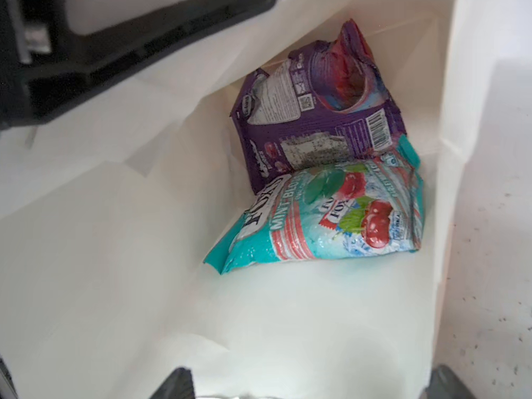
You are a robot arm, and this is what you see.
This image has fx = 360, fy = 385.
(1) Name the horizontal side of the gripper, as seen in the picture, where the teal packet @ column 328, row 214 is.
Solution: Right.
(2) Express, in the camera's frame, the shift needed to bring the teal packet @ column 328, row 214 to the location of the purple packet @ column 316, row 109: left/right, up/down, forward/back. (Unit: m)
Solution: 0.008 meters left; 0.075 meters up; 0.030 meters forward.
